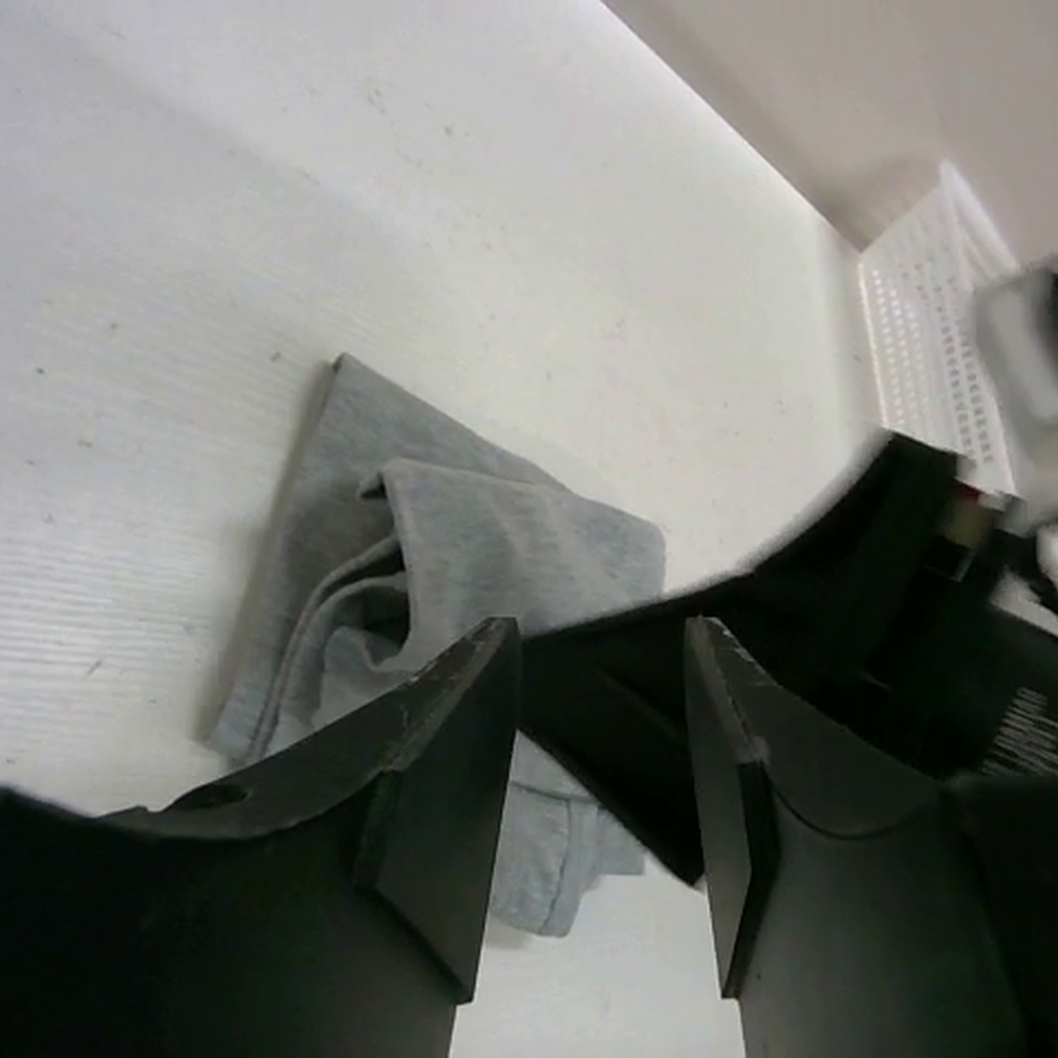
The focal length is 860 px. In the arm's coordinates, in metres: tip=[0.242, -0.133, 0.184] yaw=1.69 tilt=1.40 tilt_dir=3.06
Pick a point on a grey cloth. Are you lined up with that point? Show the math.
Grey cloth: pixel (417, 534)
Going straight down, the gripper lands at: (169, 759)
Offset right in the picture ≈ 0.039 m
Offset up in the picture ≈ 0.069 m
Picture right, in the arm's axes = (cos(yaw), sin(yaw)) = (cos(1.69), sin(1.69)) = (-0.119, 0.993)
Picture up, in the arm's axes = (-sin(yaw), cos(yaw)) = (-0.993, -0.119)
Move = offset right × picture right + offset up × picture up = 0.039 × (-0.119, 0.993) + 0.069 × (-0.993, -0.119) = (-0.073, 0.031) m
New position = tip + move = (0.242, -0.133) + (-0.073, 0.031) = (0.169, -0.102) m
Length of the move = √((-0.073)² + 0.031²) = 0.079 m
Lined up (within 0.02 m)? 0.079 ≥ 0.02, so no
